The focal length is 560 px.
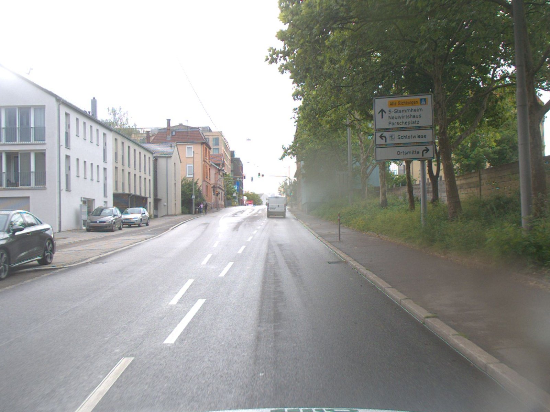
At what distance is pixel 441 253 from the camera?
14.8 meters

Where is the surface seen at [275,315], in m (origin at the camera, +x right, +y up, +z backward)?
(0.01, -1.47, -7.87)

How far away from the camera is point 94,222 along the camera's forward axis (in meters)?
36.3

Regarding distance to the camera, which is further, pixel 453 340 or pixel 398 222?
pixel 398 222

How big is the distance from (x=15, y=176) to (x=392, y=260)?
1197 inches

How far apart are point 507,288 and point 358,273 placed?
13.1ft

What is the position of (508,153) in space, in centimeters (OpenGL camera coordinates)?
(2780, 593, -6548)

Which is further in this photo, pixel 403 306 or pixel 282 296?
pixel 282 296

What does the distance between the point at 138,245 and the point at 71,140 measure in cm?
1977

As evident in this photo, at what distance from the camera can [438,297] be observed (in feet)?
28.4

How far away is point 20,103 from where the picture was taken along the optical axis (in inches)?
1399

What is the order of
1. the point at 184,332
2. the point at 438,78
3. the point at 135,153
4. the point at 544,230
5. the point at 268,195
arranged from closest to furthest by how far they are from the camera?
1. the point at 184,332
2. the point at 544,230
3. the point at 438,78
4. the point at 268,195
5. the point at 135,153

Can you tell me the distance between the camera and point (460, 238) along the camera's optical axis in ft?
48.8

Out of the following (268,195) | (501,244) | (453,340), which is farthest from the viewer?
(268,195)

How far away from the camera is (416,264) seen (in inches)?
498

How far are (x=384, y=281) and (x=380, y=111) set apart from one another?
9750mm

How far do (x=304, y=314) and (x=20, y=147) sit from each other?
107ft

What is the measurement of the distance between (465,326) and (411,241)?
11.9 metres

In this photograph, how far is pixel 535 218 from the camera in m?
12.3

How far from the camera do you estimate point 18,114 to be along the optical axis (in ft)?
117

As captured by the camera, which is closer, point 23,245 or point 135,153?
point 23,245

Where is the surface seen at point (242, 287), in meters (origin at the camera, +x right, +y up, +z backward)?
(-0.61, -1.47, -10.47)

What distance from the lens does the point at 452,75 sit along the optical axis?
22269mm
